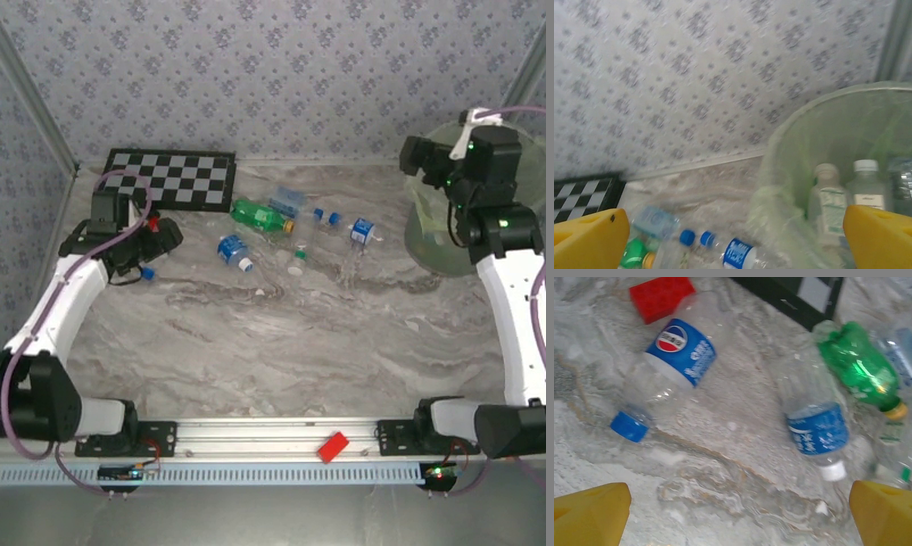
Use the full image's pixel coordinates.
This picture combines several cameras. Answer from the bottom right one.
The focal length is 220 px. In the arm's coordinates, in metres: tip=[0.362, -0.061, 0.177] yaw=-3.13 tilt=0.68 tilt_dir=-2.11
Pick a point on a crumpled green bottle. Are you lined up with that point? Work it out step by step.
Crumpled green bottle: at (856, 369)
Where the gripper would land if lowered vertically: (680, 460)
Offset right in the image ≈ 0.219 m
Offset up in the image ≈ 0.114 m
Image right, in the arm's axes = (cos(yaw), sin(yaw)) = (cos(-3.13), sin(-3.13)) = (-1.000, -0.012)
Image up, in the arm's axes = (-sin(yaw), cos(yaw)) = (0.012, -1.000)
Move = offset right · image right + offset up · image up = 0.219 · (-1.000, -0.012) + 0.114 · (0.012, -1.000) = (-0.218, -0.117) m
New position = tip + move = (0.362, -0.061) + (-0.218, -0.117) = (0.144, -0.178) m
Length of the move = √((-0.218)² + (-0.117)²) = 0.247 m
Lined up (within 0.02 m)? 0.247 ≥ 0.02, so no
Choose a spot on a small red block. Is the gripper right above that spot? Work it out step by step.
Small red block: at (663, 297)
Where the gripper would land if lowered vertically: (680, 460)
Offset right in the image ≈ -0.028 m
Offset up in the image ≈ 0.169 m
Image right, in the arm's axes = (cos(yaw), sin(yaw)) = (cos(-3.13), sin(-3.13)) = (-1.000, -0.012)
Image up, in the arm's axes = (-sin(yaw), cos(yaw)) = (0.012, -1.000)
Move = offset right · image right + offset up · image up = -0.028 · (-1.000, -0.012) + 0.169 · (0.012, -1.000) = (0.030, -0.169) m
New position = tip + move = (0.362, -0.061) + (0.030, -0.169) = (0.392, -0.230) m
Length of the move = √(0.030² + (-0.169)²) = 0.172 m
Lined up (within 0.02 m)? 0.172 ≥ 0.02, so no
